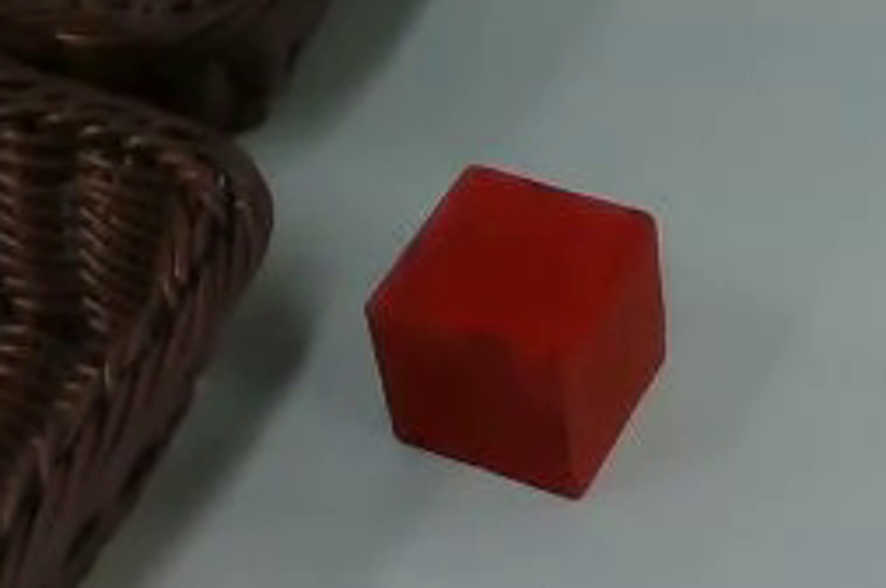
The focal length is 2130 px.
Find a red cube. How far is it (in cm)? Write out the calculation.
Position in the image: (523, 327)
Opposite edges: (471, 463), (564, 191)
Size in pixels = sqrt((564 - 471)**2 + (463 - 191)**2) = 287 px
Physical size ~ 6.6 cm
Distance from the camera = focal length * physical size / size in pixels = 2130 * 6.6 / 287 = 49.0 cm
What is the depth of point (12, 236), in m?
0.50
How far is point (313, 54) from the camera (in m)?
0.59
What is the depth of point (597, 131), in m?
0.57
